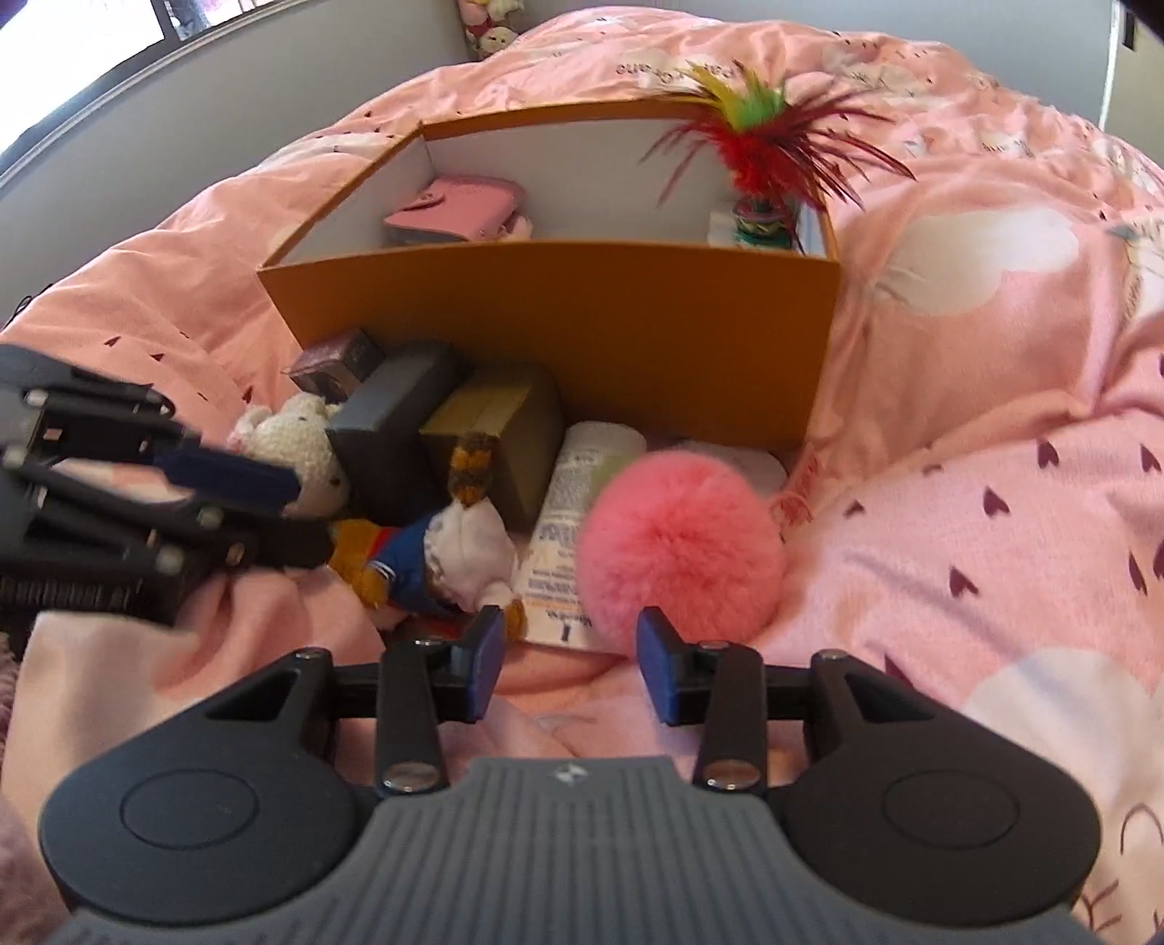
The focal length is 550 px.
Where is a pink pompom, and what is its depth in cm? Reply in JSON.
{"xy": [684, 539], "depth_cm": 17.7}
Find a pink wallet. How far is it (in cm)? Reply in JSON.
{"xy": [459, 208], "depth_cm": 36.5}
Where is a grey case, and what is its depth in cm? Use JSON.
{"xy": [386, 429], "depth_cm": 22.6}
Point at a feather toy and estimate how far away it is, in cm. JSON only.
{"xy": [757, 139], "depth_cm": 26.2}
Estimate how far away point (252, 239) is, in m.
0.39
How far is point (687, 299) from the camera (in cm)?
21.2
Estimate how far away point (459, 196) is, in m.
0.38
